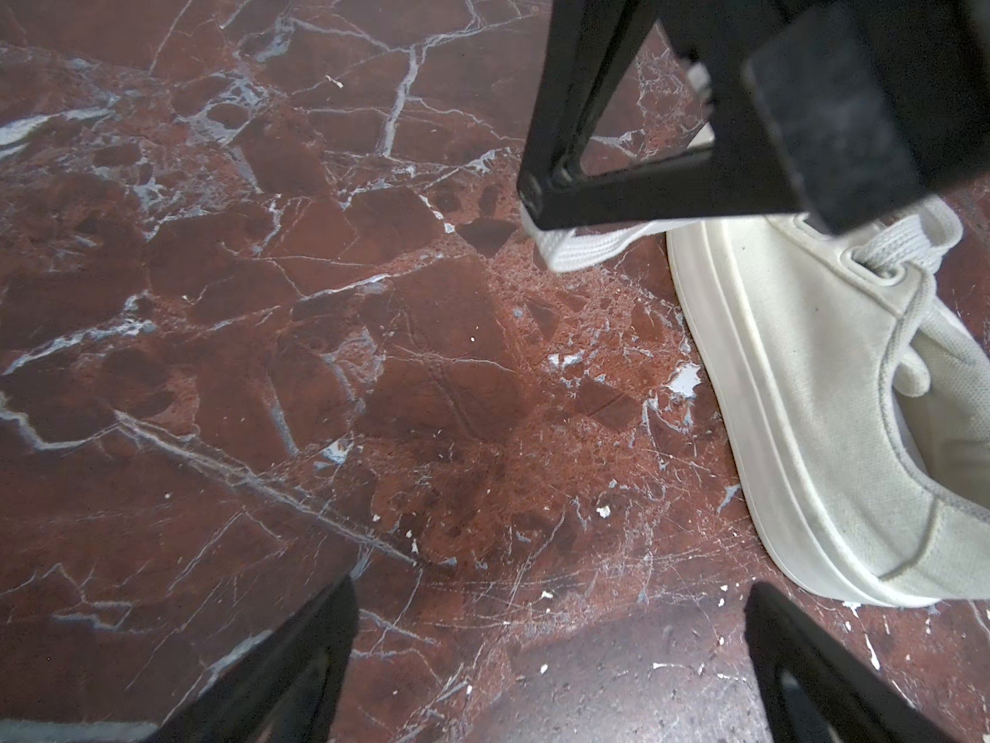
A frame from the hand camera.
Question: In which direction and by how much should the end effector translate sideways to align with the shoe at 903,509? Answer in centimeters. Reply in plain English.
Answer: The left/right displacement of the shoe at 903,509 relative to the tool tip is 12.9 cm to the right.

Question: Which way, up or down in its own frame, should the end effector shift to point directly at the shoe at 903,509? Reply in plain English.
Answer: To aim directly at the shoe at 903,509, the end effector must shift, in its own frame, down.

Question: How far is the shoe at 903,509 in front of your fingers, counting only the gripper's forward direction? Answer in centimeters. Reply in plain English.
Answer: The approach depth from the fingertips to the shoe at 903,509 is about 5.0 cm.

